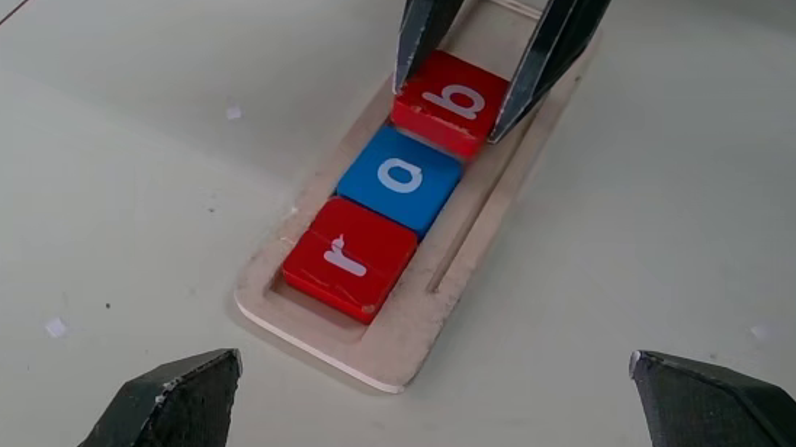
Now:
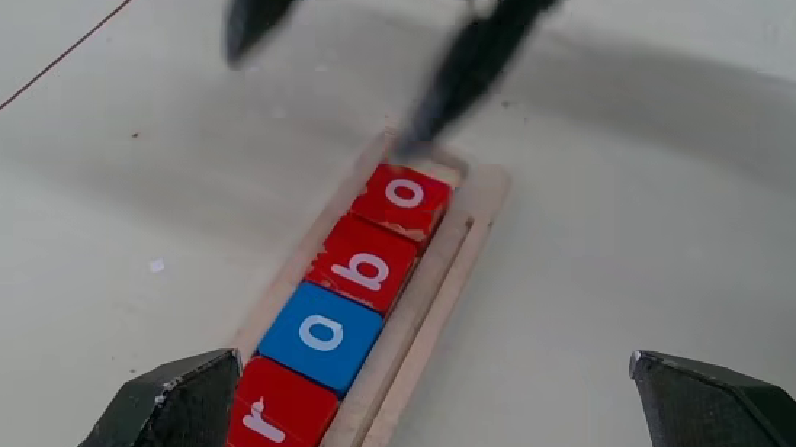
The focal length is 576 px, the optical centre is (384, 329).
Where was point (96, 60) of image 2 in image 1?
out of view
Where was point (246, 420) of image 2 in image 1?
[327, 255]
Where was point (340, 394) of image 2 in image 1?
[419, 233]
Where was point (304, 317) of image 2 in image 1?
[383, 159]
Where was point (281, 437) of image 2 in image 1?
[362, 271]
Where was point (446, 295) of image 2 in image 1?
[529, 145]
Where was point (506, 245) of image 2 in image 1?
[594, 99]
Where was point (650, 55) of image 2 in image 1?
out of view
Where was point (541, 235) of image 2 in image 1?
[632, 90]
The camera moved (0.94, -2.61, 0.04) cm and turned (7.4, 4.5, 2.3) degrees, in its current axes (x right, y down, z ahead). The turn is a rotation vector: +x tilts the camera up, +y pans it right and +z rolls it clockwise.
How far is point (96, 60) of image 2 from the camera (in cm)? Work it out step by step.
Same point in image 1: out of view, so can't triangulate
Estimated depth ≈ 24.8 cm
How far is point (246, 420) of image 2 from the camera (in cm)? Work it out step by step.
Same point in image 1: (327, 255)
Lens distortion: small
Corrected for the turn = (327, 255) rotated by (-7.4, -4.5, -2.3) degrees = (280, 333)
Parallax in y = 333 - 420 = -87 px
Pixels from centre = 333 - 329 = 4 px
Depth = (focal length × move down - pixels from centre × move ahead) / parallax = (576 × (-2.61) - 4 × 0.04) / (-87) = (-1503.36 - 0.16) / (-87) = -1503.52 / (-87) = 17.3 cm
